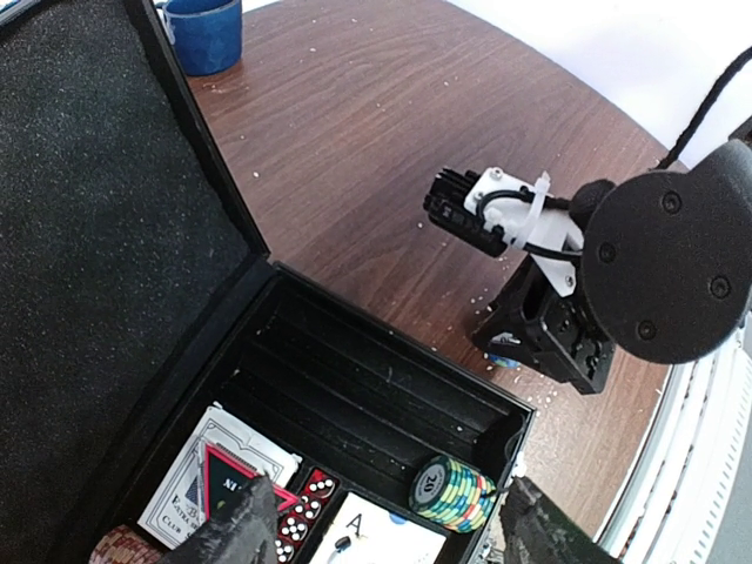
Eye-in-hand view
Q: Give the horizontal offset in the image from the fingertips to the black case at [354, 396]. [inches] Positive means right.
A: -0.9
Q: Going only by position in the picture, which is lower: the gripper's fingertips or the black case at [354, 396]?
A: the gripper's fingertips
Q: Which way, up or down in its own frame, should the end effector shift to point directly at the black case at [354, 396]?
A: down
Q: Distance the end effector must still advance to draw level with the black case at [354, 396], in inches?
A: 5.4
